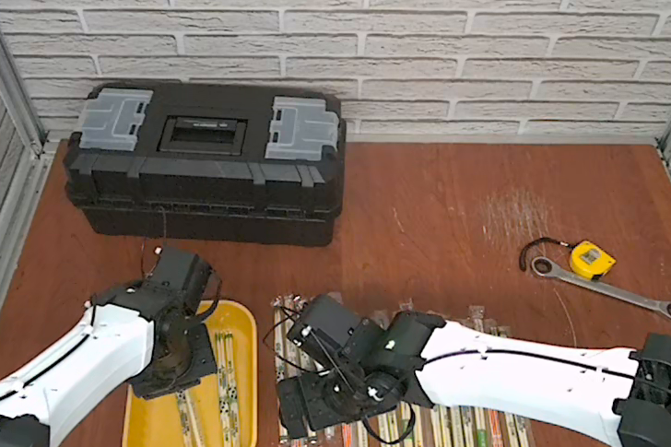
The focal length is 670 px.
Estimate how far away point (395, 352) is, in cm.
61.4
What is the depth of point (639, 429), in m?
0.457
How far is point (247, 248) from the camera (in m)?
1.075
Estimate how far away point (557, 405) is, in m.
0.514
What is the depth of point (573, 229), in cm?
111.0
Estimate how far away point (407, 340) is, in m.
0.621
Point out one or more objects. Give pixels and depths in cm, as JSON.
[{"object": "silver metal wrench", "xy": [547, 268], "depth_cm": 105.3}]
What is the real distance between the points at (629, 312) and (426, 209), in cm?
35.2
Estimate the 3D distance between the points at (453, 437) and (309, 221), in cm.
35.7
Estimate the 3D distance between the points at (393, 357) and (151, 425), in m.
0.432
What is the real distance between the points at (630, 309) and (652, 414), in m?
0.603
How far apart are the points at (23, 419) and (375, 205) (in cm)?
75.5
